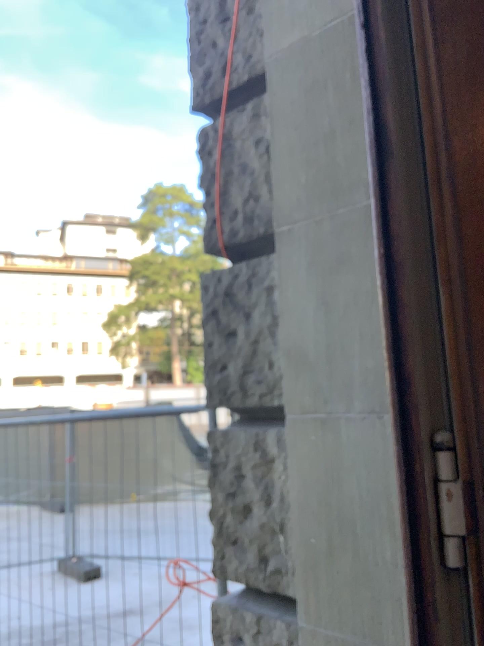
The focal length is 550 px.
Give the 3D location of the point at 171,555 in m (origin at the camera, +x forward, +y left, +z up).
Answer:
(2.17, 0.28, -0.95)

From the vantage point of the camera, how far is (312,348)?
54.8 inches

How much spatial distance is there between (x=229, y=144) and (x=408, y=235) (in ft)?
2.92

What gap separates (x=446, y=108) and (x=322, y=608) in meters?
1.15

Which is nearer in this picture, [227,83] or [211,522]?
[211,522]

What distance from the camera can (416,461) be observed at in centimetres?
98

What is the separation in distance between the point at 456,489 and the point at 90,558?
75.5 inches

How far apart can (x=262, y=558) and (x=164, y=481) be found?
79 cm

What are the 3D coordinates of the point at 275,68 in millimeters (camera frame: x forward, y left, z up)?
(1583, -98, 716)

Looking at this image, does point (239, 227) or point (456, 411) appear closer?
point (456, 411)

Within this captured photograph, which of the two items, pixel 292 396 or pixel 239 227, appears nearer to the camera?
pixel 292 396

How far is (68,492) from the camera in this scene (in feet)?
8.38

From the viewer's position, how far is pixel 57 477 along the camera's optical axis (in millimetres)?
2646

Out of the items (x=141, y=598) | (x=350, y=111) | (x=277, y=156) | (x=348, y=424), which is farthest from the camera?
(x=141, y=598)

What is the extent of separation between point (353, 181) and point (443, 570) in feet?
2.91

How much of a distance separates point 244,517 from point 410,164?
1.08 metres

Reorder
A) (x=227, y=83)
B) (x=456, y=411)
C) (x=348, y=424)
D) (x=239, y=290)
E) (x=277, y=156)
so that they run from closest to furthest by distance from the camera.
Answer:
(x=456, y=411) < (x=348, y=424) < (x=277, y=156) < (x=239, y=290) < (x=227, y=83)

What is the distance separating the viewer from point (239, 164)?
1.74 meters

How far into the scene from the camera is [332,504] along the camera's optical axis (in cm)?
132

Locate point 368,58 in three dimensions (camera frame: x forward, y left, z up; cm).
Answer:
(112, -26, 53)

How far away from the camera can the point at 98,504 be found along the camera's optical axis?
8.00ft

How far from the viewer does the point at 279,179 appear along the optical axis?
60.2 inches

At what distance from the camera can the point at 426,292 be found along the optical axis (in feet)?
3.48
